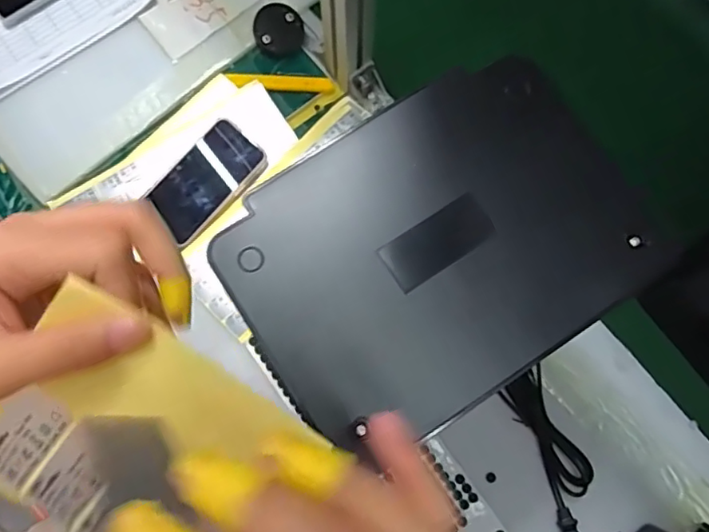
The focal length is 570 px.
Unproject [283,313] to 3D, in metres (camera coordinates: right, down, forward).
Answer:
(-0.034, 0.022, 0.269)

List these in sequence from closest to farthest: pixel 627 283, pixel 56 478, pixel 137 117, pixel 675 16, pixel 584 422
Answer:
pixel 56 478
pixel 627 283
pixel 584 422
pixel 137 117
pixel 675 16

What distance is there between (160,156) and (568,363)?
0.500m

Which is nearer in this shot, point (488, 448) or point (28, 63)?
point (488, 448)

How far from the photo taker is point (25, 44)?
0.690 meters

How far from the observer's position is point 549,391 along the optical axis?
592 mm

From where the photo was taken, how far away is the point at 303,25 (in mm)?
706

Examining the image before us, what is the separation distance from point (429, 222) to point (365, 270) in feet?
0.127

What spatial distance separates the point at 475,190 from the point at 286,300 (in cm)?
10.5

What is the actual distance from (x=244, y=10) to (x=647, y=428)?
654mm

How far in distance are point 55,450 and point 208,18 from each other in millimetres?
600

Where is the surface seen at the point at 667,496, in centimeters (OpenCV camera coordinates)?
(31.2, 23.0, 57.0)

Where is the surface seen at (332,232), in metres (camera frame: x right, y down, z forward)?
(-0.010, -0.016, 0.272)

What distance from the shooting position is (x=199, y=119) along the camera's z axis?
66.0cm

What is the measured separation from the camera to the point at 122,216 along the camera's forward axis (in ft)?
0.713

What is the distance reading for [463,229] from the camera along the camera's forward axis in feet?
0.900

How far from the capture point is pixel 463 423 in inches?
23.17

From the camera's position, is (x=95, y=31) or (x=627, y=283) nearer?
(x=627, y=283)

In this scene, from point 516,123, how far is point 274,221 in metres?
0.129

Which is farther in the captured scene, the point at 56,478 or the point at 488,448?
the point at 488,448

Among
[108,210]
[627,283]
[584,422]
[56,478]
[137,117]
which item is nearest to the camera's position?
[108,210]

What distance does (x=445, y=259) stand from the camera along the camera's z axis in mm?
271

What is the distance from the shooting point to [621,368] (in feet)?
1.952
